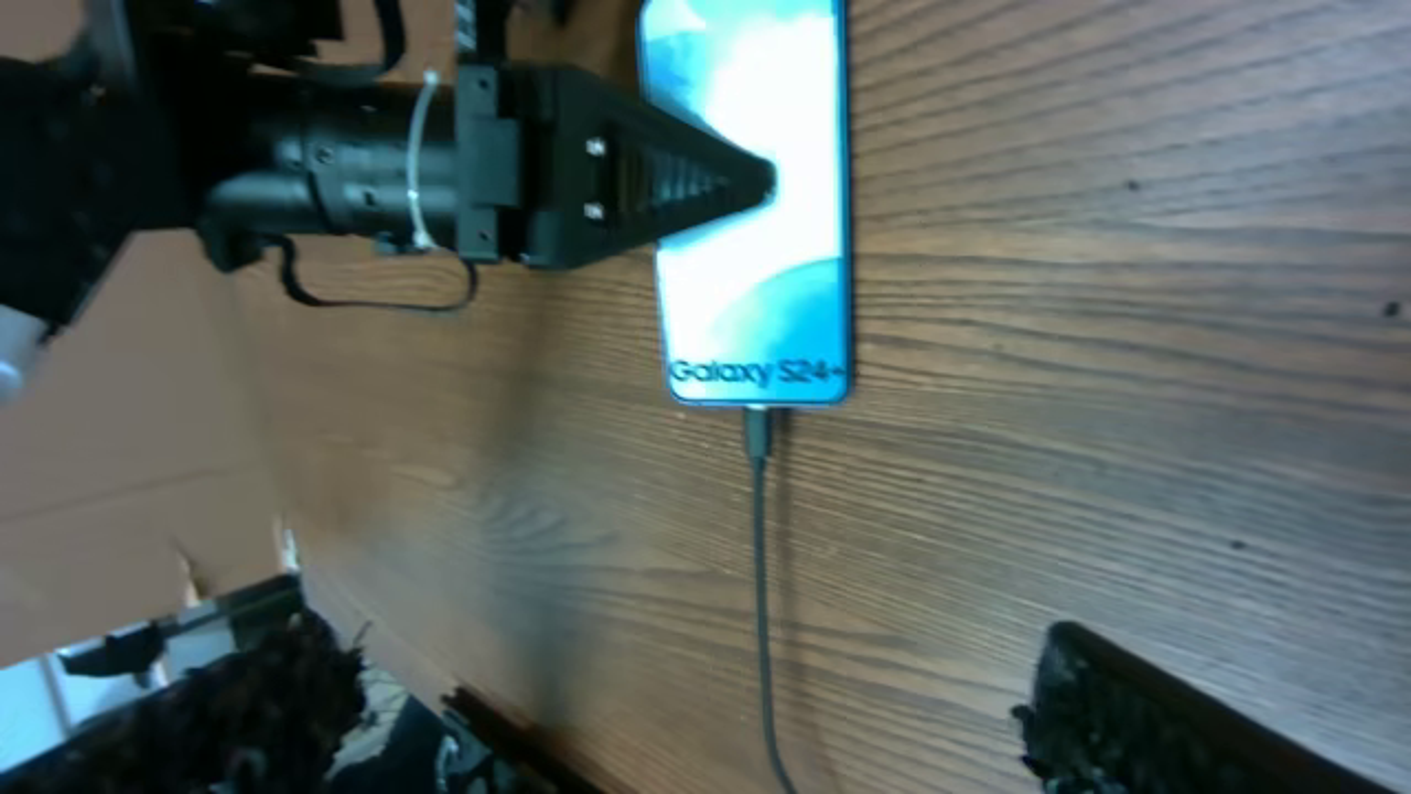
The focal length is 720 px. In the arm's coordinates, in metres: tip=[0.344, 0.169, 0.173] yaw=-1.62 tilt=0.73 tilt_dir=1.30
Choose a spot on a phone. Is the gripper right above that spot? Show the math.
Phone: at (741, 56)
Spot straight below the gripper: (1079, 386)
Error right in the image ≈ -0.126 m
Error up in the image ≈ 0.108 m
Image right, in the arm's axes = (cos(yaw), sin(yaw)) = (cos(-1.62), sin(-1.62)) = (-0.049, -0.999)
Image up, in the arm's axes = (-sin(yaw), cos(yaw)) = (0.999, -0.049)
Move = error right × image right + error up × image up = -0.126 × (-0.049, -0.999) + 0.108 × (0.999, -0.049) = (0.114, 0.121) m
Target = tip + move = (0.344, 0.169) + (0.114, 0.121) = (0.458, 0.290) m
Distance to move = √(0.114² + 0.121²) = 0.166 m
Lined up (within 0.02 m)? 0.166 ≥ 0.02, so no
